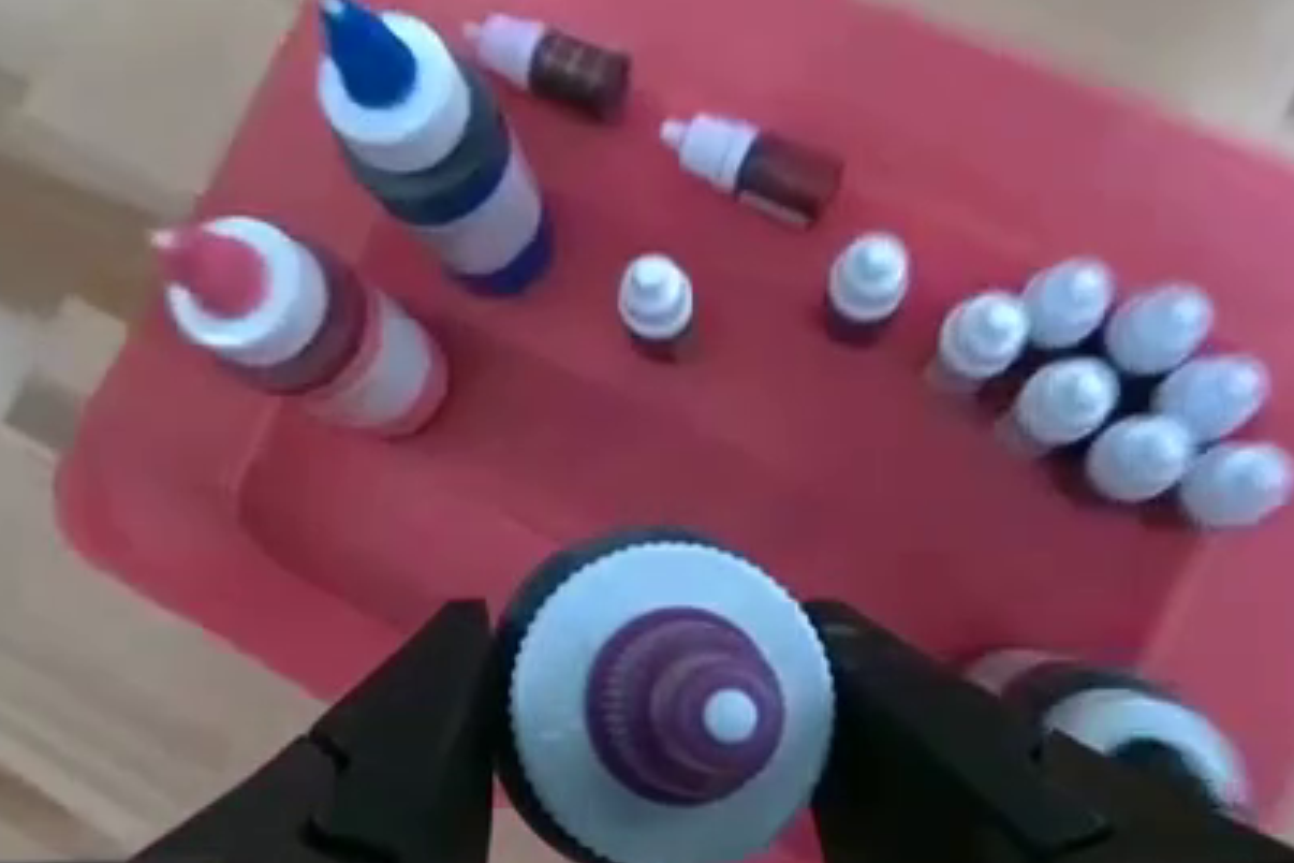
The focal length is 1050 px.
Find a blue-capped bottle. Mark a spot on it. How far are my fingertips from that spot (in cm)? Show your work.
Where the fingertips would meet: pixel (658, 642), depth ≈ 10.9 cm
Blue-capped bottle: pixel (413, 111), depth ≈ 20.1 cm
Forward = object depth - fingertip depth = 20.1 - 10.9 = 9.2 cm
Right of the fingertips ≈ -3.8 cm
Down from the fingertips ≈ -8.7 cm
Distance = sqrt(forward^2 + right^2 + down^2) = sqrt(9.2^2 + (-3.8)^2 + (-8.7)^2) = 13.2 cm
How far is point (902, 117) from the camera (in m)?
0.282
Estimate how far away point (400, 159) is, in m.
0.208
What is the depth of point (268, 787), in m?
0.067
